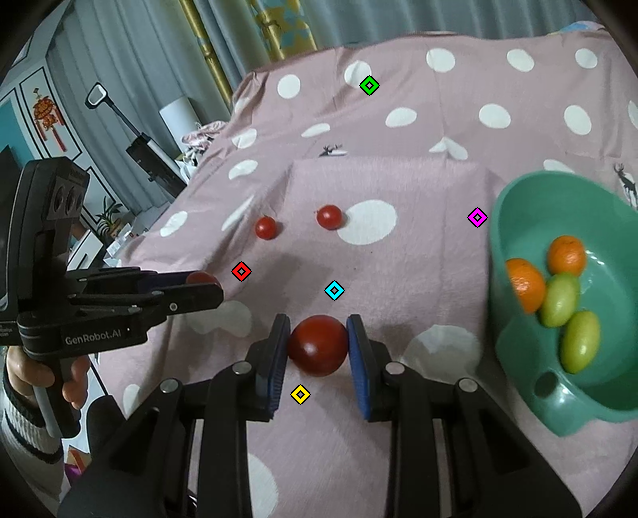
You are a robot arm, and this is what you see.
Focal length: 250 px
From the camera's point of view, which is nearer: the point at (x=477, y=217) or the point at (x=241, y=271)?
the point at (x=477, y=217)
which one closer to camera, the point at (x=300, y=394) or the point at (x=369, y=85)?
the point at (x=300, y=394)
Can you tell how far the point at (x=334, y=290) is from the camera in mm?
~222 millimetres
